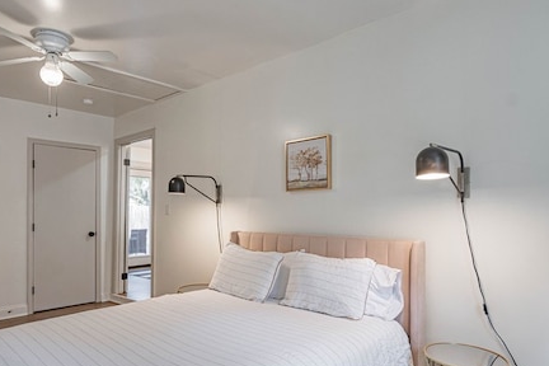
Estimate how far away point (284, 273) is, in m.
2.875
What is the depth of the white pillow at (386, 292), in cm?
237.1
